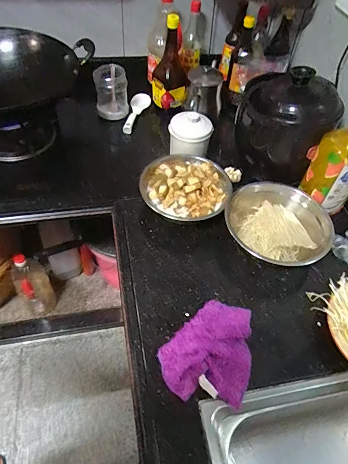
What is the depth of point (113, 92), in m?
0.99
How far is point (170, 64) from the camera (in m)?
0.96
